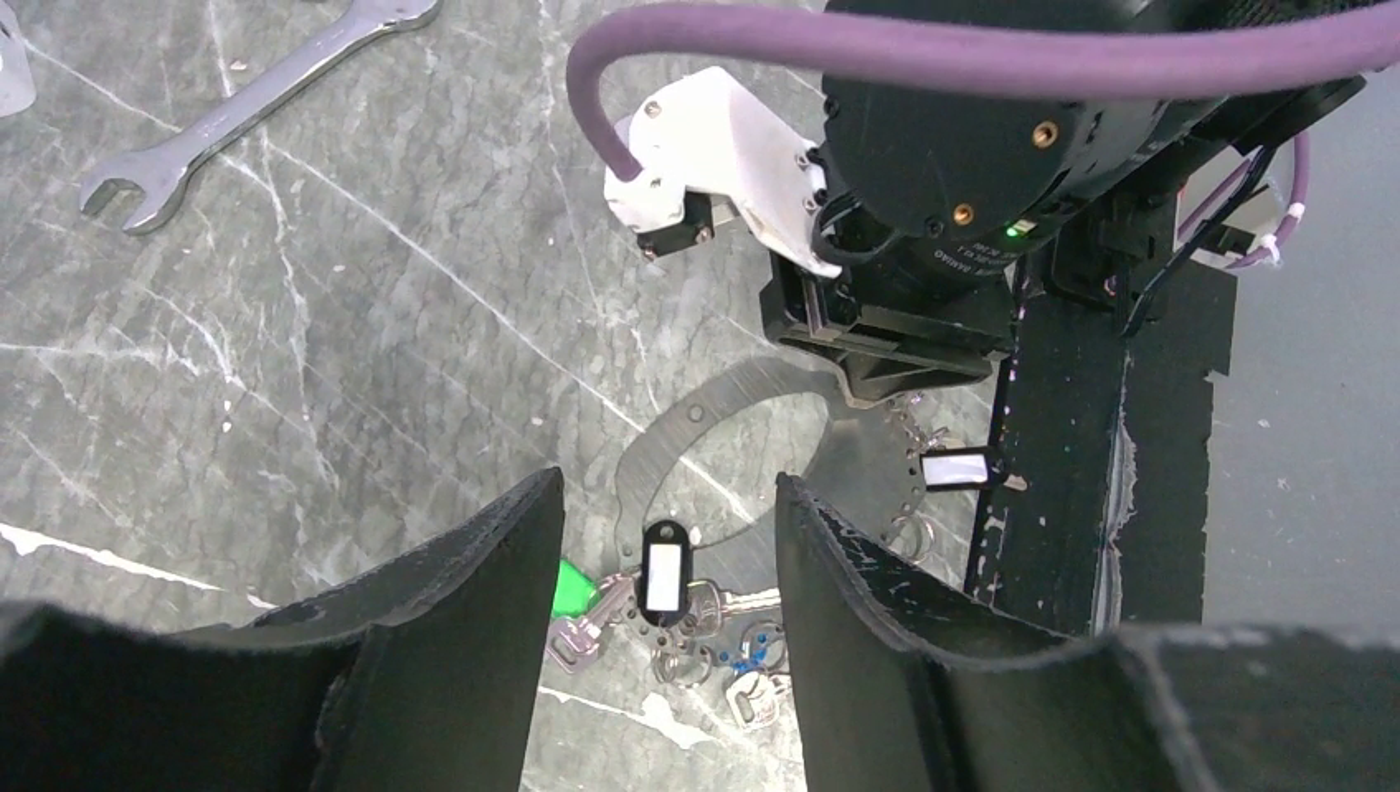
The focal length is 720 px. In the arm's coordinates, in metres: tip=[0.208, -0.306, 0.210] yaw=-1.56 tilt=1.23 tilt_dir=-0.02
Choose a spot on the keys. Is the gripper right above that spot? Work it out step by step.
Keys: at (661, 603)
Where the gripper would land: (647, 578)
Offset right in the picture ≈ 0.007 m
Offset up in the picture ≈ -0.011 m
Picture right, in the arm's axes = (cos(yaw), sin(yaw)) = (cos(-1.56), sin(-1.56)) = (0.011, -1.000)
Picture up, in the arm's axes = (-sin(yaw), cos(yaw)) = (1.000, 0.011)
Move = offset right · picture right + offset up · picture up = 0.007 · (0.011, -1.000) + (-0.011) · (1.000, 0.011) = (-0.011, -0.007) m
New position = tip + move = (0.208, -0.306) + (-0.011, -0.007) = (0.197, -0.313) m
Distance to move = √((-0.011)² + (-0.007)²) = 0.013 m
Lined up (within 0.02 m)? 0.013 < 0.02, so yes
